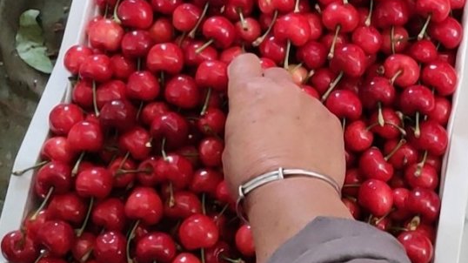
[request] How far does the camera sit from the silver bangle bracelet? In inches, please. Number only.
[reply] 34
